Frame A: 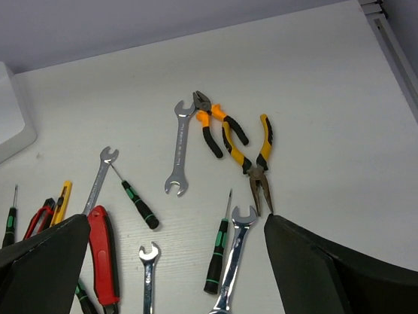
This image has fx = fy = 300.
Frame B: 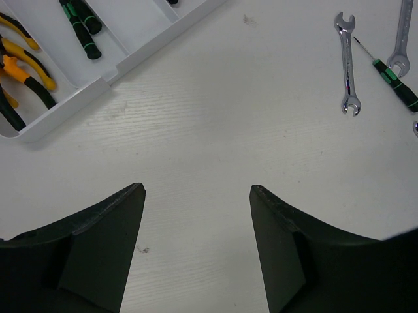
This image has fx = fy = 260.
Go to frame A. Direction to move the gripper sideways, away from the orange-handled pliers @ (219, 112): left.
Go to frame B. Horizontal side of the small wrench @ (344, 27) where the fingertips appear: left
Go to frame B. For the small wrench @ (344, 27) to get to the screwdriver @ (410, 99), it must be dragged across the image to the right.
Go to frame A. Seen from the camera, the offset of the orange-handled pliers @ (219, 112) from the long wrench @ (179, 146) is 2.5 inches right, 2.2 inches up and 0.0 inches forward.
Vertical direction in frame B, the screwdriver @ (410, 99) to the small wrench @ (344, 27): up.
